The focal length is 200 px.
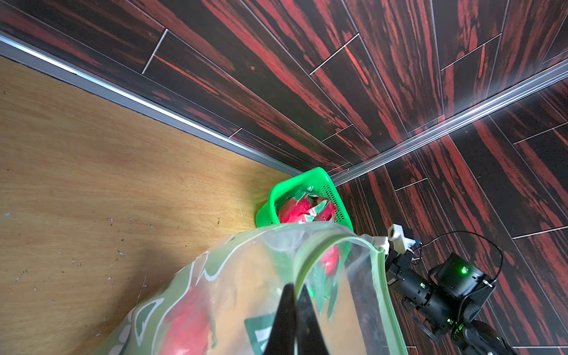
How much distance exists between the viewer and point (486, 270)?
562 millimetres

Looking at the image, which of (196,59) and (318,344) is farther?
(196,59)

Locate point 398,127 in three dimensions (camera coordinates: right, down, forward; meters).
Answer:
(0.355, -0.161, 0.656)

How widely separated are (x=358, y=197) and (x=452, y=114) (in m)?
0.409

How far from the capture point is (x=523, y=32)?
42.3 cm

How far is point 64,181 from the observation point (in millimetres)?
267

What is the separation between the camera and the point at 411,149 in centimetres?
74.5

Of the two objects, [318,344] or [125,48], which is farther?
[125,48]

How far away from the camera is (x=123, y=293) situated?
26.9 centimetres

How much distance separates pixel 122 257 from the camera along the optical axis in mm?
281

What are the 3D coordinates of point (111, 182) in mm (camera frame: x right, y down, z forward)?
(-277, 3, 305)

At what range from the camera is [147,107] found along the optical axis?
0.393 metres

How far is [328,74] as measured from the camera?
417 mm

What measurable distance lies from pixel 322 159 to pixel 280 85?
1.233 feet

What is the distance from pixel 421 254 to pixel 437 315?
37.3 cm

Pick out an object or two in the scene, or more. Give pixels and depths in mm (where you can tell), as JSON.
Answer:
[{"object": "green basket", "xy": [270, 200], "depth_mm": 431}, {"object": "standing bag", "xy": [245, 276]}]

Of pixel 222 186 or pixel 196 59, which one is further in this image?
pixel 222 186

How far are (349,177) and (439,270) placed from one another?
20.95 inches
